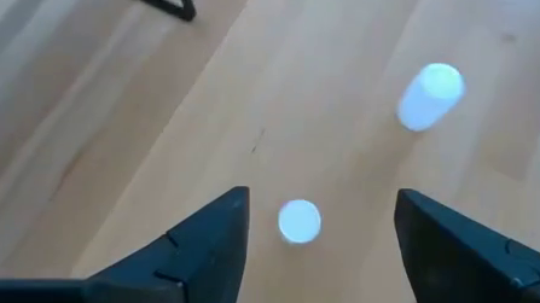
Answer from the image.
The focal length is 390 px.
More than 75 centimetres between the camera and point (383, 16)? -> no
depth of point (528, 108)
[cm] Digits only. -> 32.6
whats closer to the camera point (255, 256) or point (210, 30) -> point (255, 256)
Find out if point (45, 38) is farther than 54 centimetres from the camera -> no
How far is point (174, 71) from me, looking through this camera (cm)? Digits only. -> 34.6
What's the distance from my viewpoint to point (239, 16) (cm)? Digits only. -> 36.0
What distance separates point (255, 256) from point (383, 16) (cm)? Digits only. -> 24.3
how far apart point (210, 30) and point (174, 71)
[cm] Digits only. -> 5.1
